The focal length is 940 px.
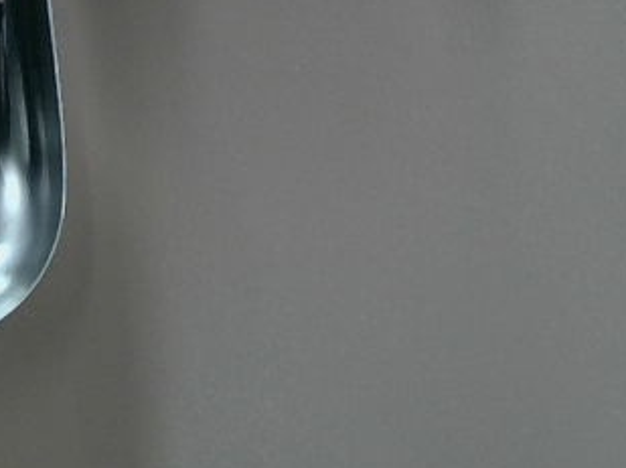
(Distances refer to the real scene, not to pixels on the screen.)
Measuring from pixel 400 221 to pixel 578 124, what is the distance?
3.00 inches

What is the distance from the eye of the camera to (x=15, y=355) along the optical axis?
0.368 metres

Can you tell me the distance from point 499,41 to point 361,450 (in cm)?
16.7

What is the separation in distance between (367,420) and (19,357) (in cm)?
13.9

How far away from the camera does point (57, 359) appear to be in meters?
0.369

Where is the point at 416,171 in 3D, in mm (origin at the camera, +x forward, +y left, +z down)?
(359, -39, -24)

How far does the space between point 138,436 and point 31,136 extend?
0.418ft

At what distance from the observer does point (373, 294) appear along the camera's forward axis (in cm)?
36.8

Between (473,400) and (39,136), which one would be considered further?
(473,400)

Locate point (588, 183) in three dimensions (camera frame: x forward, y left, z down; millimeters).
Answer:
(363, -104, -20)

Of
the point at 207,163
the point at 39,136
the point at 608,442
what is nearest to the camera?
the point at 39,136

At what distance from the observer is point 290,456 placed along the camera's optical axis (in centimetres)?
38.0

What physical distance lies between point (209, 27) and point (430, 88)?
3.40 inches

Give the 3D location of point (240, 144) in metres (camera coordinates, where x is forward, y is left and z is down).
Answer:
(0.355, 0.028, -0.034)

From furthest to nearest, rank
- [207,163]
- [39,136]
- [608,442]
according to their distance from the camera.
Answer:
[608,442]
[207,163]
[39,136]

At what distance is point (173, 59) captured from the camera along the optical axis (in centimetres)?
34.7

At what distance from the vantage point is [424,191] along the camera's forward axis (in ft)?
1.185

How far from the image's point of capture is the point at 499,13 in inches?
13.72

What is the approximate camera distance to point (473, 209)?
0.363 meters

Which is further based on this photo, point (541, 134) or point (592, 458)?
point (592, 458)

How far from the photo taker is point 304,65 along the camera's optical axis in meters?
0.350

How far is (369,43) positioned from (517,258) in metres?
0.100

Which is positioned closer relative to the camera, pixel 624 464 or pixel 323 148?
pixel 323 148
